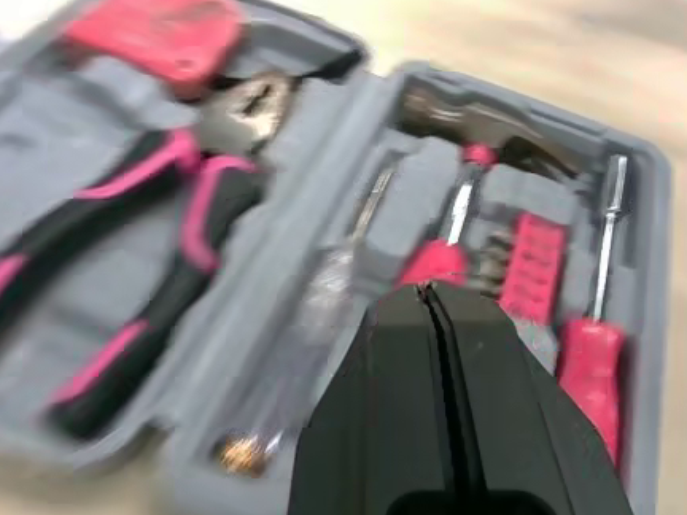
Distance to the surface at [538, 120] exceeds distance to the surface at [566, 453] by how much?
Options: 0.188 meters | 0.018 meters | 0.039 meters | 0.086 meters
0.188 meters
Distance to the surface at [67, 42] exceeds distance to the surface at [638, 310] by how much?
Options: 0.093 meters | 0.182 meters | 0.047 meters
0.047 meters
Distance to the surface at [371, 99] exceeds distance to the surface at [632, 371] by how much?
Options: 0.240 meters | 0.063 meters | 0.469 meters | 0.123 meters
0.063 meters
